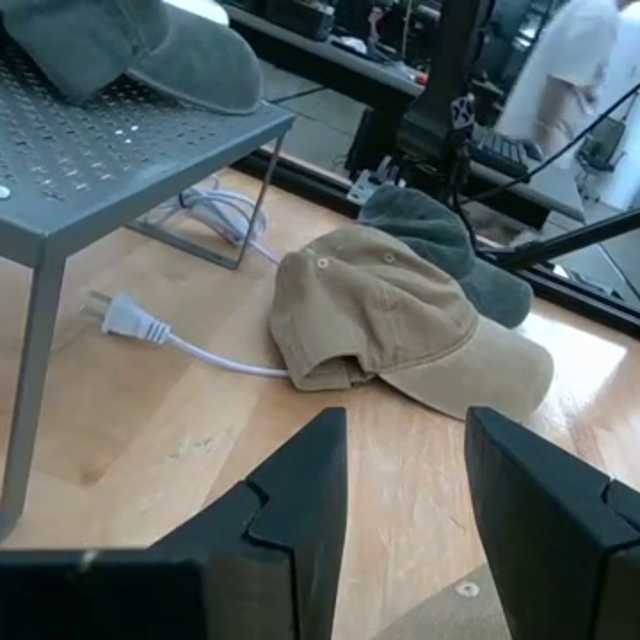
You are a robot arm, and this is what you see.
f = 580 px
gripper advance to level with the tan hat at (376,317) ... 26.4 cm
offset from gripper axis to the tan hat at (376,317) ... right by 0.5 cm, down by 6.9 cm
